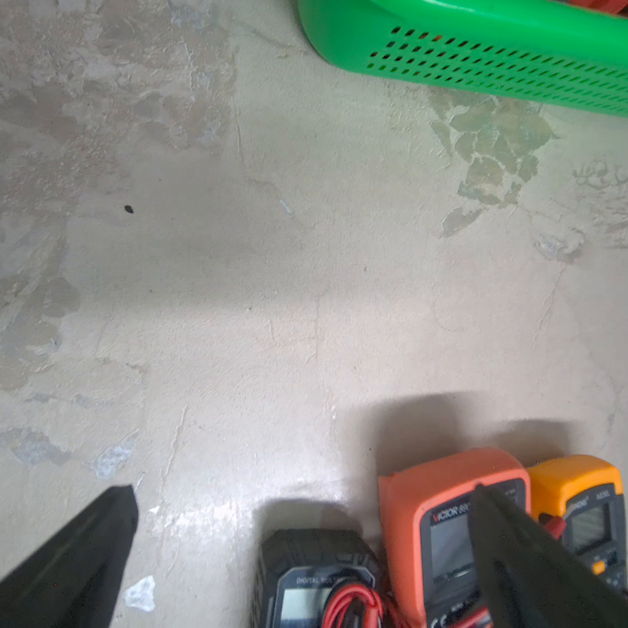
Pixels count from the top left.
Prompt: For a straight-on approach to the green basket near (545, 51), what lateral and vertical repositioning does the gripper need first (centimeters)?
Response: right 10.2, up 11.1

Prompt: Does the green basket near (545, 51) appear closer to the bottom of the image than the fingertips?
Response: no

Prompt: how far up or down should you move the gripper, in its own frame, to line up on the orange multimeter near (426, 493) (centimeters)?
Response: down 6.9

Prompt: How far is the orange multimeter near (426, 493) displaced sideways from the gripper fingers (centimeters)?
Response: right 5.9

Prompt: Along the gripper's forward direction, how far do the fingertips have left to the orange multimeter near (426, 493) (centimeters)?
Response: 5.4

